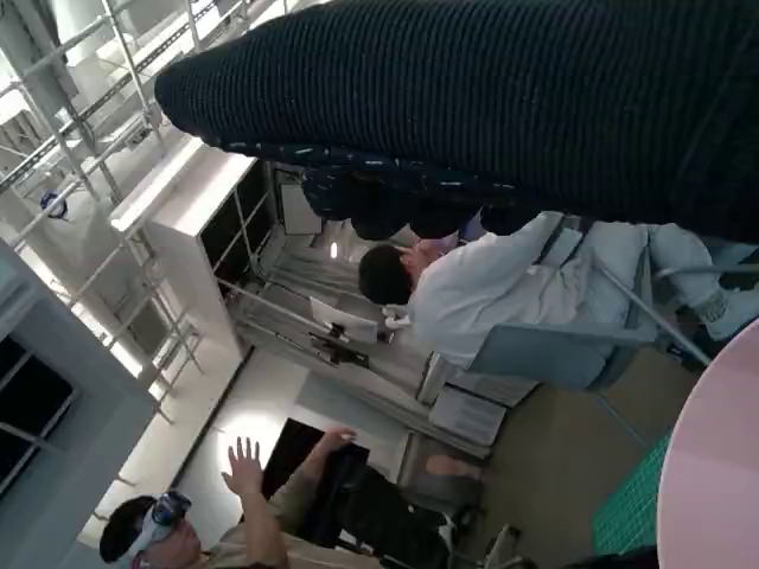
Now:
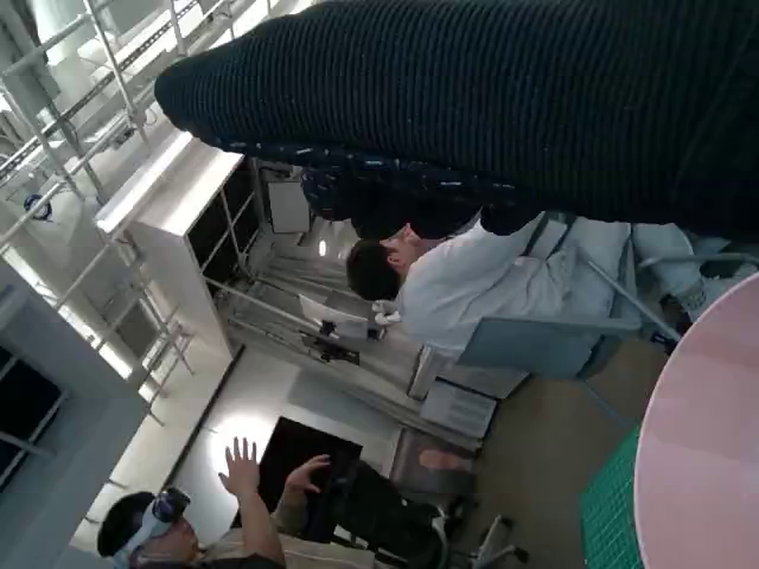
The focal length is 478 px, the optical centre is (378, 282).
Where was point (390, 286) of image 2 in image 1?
[403, 291]
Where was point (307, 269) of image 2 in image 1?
[318, 271]
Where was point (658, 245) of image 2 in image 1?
[676, 256]
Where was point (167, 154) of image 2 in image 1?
[182, 155]
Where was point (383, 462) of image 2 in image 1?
[390, 467]
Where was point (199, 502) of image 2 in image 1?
[207, 501]
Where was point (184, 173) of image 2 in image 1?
[198, 174]
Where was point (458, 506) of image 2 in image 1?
[465, 514]
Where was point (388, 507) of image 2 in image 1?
[394, 515]
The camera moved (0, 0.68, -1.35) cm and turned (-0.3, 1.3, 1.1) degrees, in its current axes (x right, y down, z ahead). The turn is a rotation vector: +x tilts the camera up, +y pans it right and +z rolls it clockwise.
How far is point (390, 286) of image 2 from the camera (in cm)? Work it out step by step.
Same point in image 1: (403, 291)
Lens distortion: small
Corrected for the turn = (403, 291) rotated by (0.3, -1.3, -1.1) degrees = (392, 288)
Parallax in x = 392 − 390 = 2 px, too small to triangulate
Estimated depth ≈ 159.0 cm
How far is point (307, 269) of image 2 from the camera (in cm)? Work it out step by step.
Same point in image 1: (318, 271)
Lens distortion: small
Corrected for the turn = (318, 271) rotated by (0.3, -1.3, -1.1) degrees = (307, 270)
Parallax in y = 270 − 269 = 1 px, too small to triangulate
Estimated depth ≈ 530.1 cm
